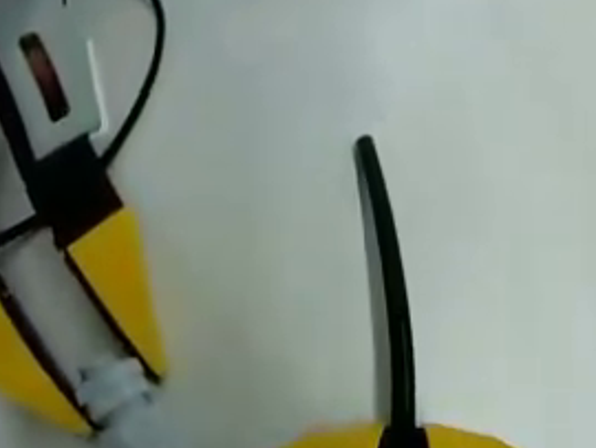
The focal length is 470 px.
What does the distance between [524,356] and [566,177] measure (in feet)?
0.242

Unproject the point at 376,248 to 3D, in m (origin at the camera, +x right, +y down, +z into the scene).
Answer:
(0.025, 0.008, 0.150)

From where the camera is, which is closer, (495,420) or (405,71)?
(495,420)

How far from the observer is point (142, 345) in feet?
0.414

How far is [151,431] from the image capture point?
121mm

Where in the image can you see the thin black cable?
(394,281)

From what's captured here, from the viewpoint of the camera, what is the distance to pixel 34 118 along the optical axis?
110mm

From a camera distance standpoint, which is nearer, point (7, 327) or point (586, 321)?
point (7, 327)

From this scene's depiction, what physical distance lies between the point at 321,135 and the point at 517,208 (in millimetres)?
77

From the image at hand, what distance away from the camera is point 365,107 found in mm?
179

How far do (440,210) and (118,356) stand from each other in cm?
11.9

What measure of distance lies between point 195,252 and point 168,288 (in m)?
0.015

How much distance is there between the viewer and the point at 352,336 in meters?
0.137

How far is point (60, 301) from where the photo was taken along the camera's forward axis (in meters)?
0.150

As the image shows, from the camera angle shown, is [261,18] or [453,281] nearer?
[453,281]

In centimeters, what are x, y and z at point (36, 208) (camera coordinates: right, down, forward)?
(-7.6, -0.3, 11.9)

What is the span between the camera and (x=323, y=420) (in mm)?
126

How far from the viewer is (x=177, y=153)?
6.90 inches
